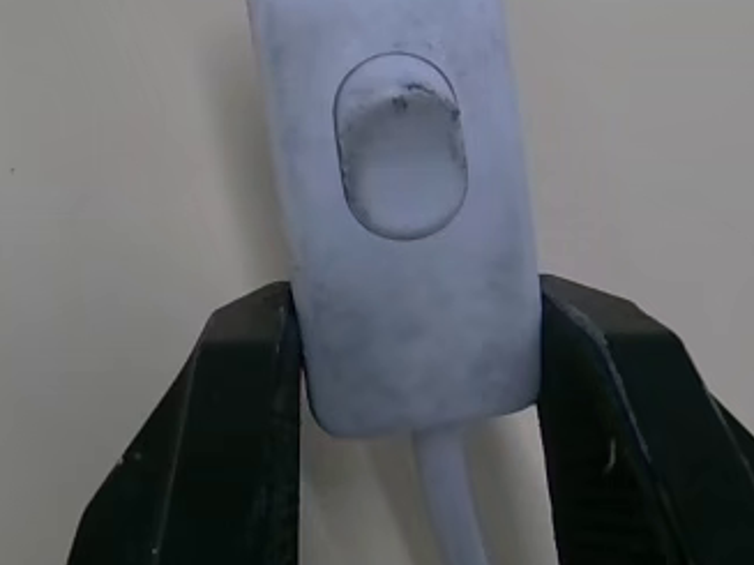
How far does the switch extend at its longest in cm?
1.7 centimetres.
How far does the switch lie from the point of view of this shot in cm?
8.3 centimetres.
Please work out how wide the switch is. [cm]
1.1 centimetres.
